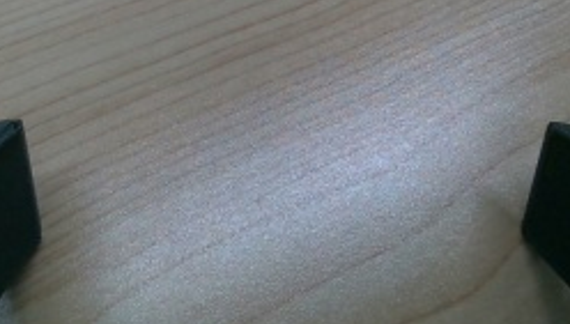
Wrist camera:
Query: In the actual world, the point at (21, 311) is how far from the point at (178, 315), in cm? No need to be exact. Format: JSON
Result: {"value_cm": 3}
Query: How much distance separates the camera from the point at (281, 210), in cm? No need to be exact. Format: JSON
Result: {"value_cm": 10}
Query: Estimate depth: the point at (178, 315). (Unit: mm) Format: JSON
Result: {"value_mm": 90}
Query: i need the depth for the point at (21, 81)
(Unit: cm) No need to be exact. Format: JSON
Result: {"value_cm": 10}
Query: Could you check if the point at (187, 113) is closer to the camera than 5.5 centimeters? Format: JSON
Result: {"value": false}
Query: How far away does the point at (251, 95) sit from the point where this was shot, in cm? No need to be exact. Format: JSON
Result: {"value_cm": 11}
